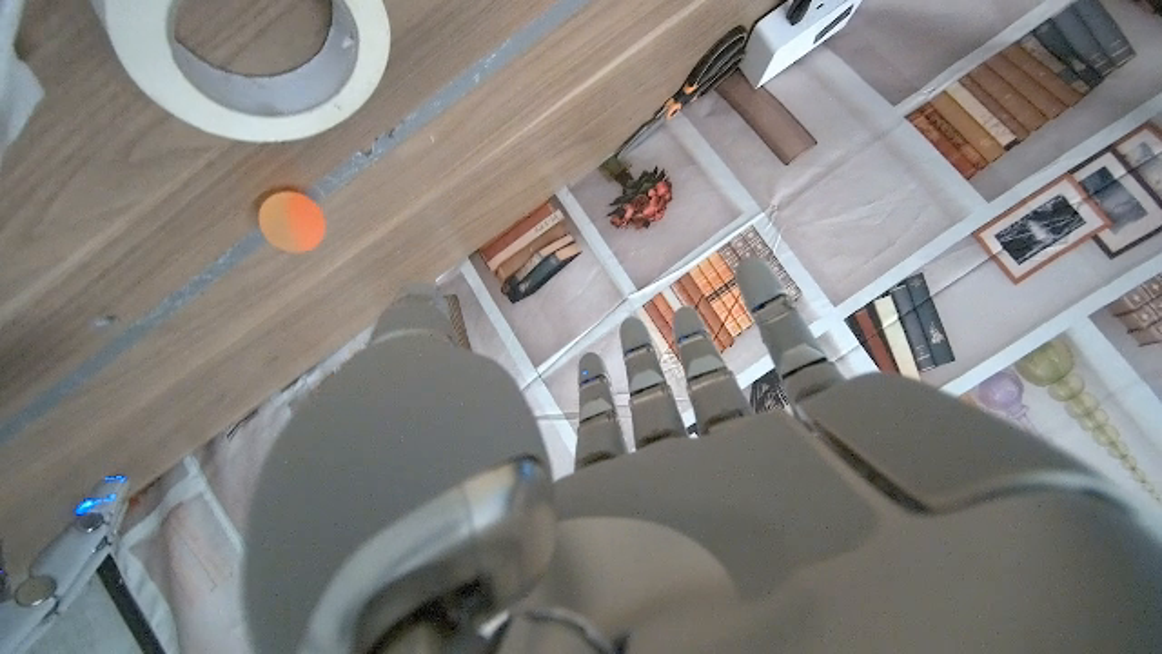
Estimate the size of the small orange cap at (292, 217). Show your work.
Physical span ≈ 4.7 cm
Opposite edges: (292, 191), (292, 251)
Span in pixels = 251 - 191 = 60 px
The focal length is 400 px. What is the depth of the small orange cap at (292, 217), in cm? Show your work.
Depth = focal length × physical span / span in pixels = 400 × 4.7 / 60 = 31.3 cm
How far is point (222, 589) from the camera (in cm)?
60.4
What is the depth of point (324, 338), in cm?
52.1
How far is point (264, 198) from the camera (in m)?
0.298
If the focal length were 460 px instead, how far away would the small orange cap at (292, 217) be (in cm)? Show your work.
Depth = focal length × physical span / span in pixels = 460 × 4.7 / 60 = 36.0 cm
